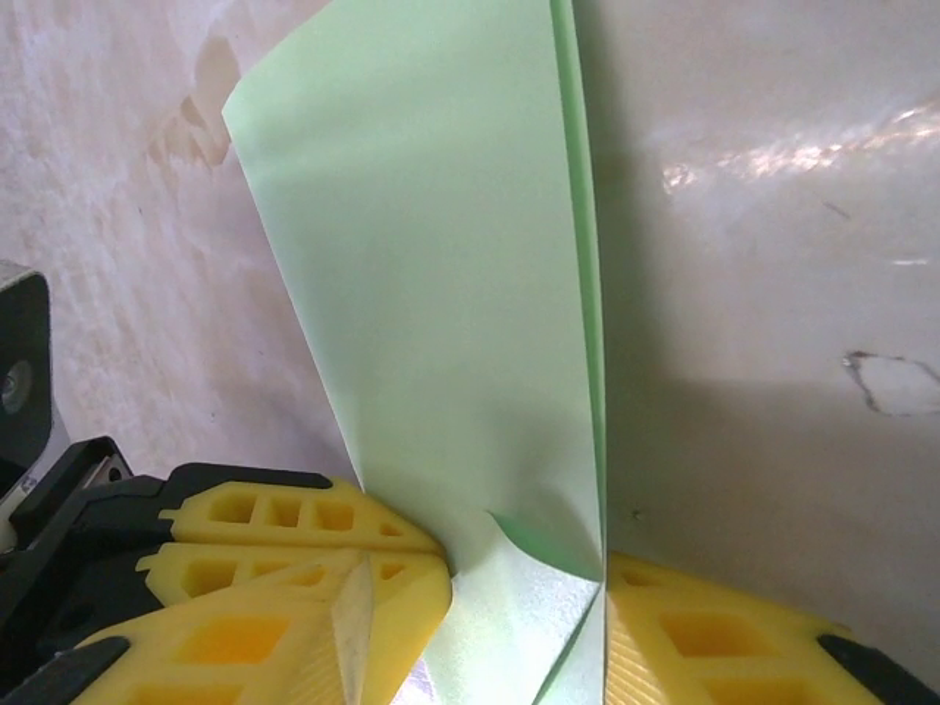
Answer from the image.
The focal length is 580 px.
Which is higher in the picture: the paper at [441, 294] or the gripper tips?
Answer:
The paper at [441, 294]
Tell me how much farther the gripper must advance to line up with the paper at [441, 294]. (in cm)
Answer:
~3.6 centimeters
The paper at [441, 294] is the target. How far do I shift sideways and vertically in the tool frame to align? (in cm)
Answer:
0.6 centimeters to the left and 3.5 centimeters up
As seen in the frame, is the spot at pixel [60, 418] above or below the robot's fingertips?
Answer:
Above
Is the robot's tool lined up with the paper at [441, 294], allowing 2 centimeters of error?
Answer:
No
